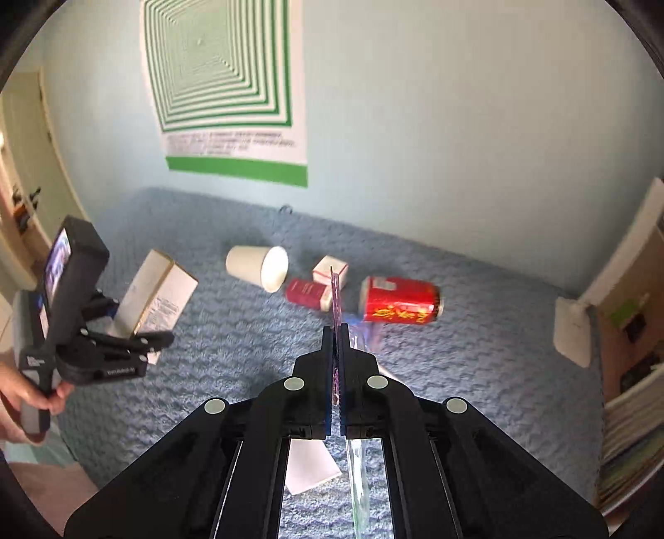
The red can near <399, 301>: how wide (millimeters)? around 63 millimeters
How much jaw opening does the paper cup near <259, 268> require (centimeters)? around 6.2 centimeters
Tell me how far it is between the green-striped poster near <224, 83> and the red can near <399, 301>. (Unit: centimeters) around 52.1 centimeters
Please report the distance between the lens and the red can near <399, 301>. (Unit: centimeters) around 32.9 centimeters
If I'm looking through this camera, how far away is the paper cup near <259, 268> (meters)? around 0.365 meters
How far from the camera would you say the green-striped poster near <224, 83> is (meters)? around 0.374 meters
